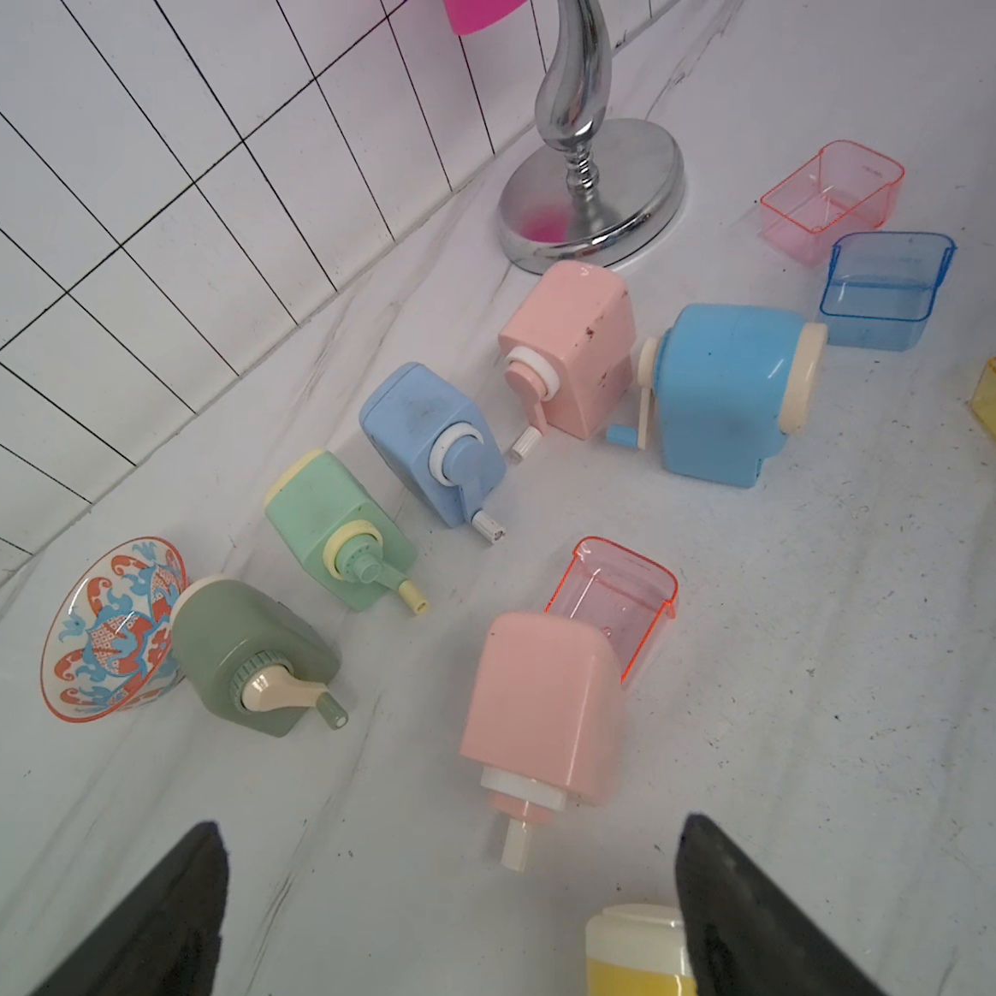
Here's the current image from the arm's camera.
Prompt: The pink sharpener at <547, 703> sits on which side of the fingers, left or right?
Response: Right

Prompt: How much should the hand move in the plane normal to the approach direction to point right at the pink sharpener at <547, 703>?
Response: Right 47 millimetres, down 76 millimetres

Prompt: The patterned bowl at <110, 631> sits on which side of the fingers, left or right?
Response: Left

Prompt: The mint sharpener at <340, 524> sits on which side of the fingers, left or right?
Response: Left

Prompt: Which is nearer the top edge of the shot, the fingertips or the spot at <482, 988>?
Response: The fingertips

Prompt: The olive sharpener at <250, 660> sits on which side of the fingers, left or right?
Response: Left

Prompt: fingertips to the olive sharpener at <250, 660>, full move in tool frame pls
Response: Left 91 millimetres, down 109 millimetres, forward 172 millimetres

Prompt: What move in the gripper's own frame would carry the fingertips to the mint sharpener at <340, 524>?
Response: Left 47 millimetres, down 57 millimetres, forward 214 millimetres

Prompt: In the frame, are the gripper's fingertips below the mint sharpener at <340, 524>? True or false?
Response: True

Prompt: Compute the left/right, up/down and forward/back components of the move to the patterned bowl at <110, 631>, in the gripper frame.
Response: Left 232 millimetres, down 173 millimetres, forward 278 millimetres

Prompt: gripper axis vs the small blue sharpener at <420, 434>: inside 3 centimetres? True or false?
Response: True

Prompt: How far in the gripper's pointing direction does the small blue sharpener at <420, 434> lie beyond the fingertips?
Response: 239 millimetres

